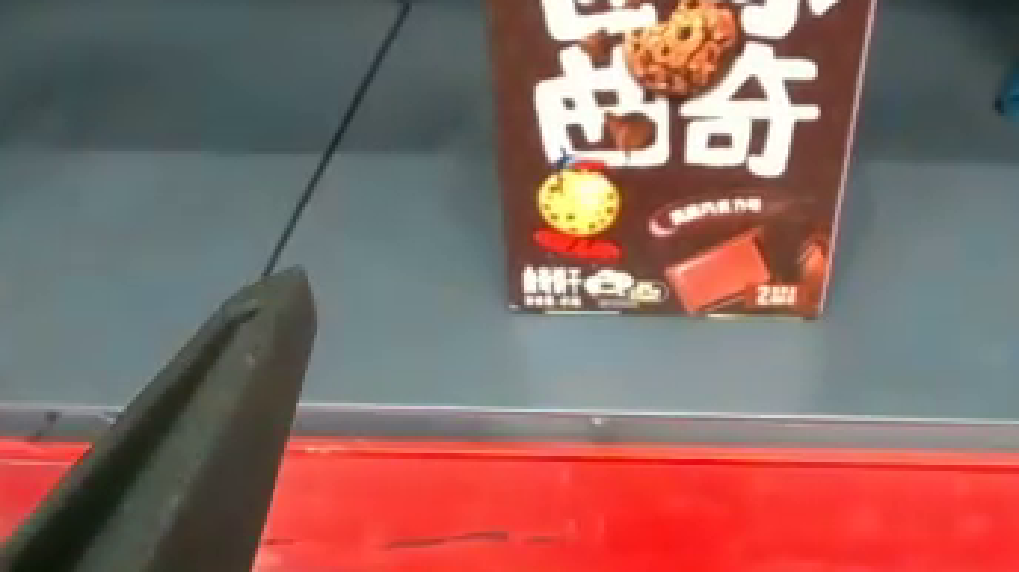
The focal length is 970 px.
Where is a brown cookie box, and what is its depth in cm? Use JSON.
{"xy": [676, 42], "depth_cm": 24.4}
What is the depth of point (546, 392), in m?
0.265
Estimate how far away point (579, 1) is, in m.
0.235
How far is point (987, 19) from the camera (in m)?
0.470
